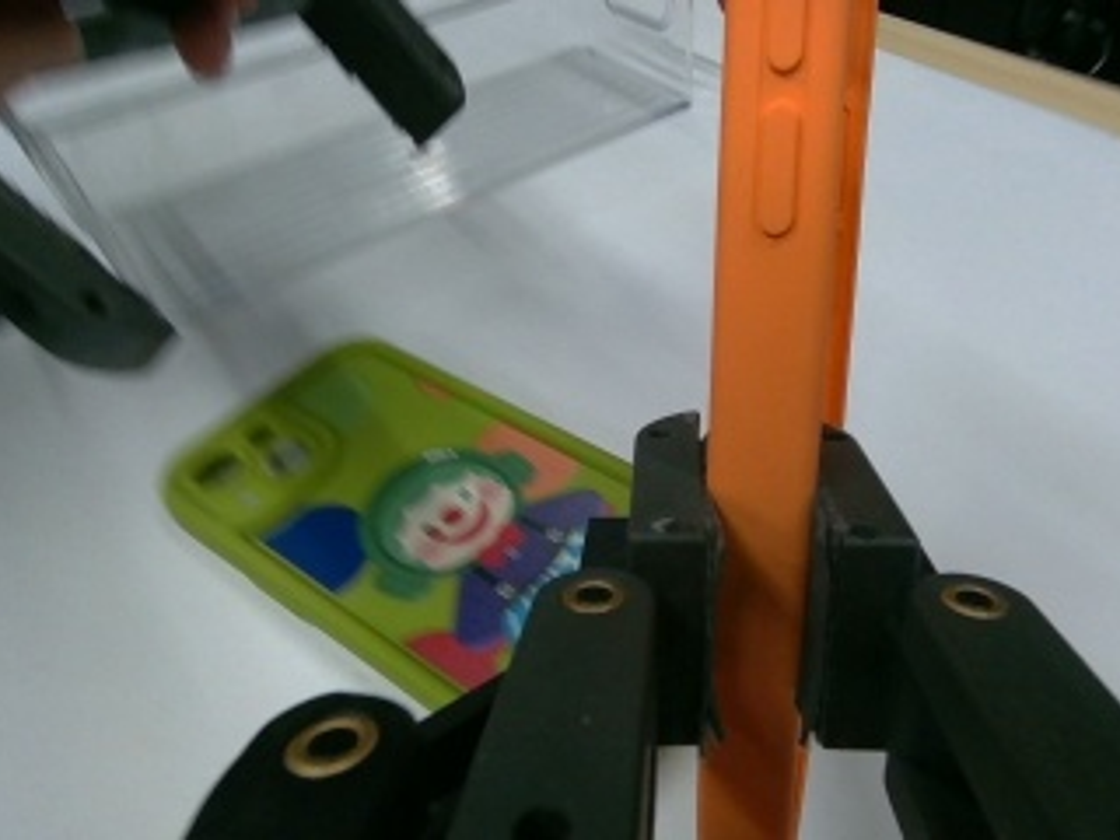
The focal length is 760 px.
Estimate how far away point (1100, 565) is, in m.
0.189
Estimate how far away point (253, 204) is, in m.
0.316
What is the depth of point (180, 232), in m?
0.302
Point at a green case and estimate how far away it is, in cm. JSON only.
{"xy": [383, 491], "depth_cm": 19.8}
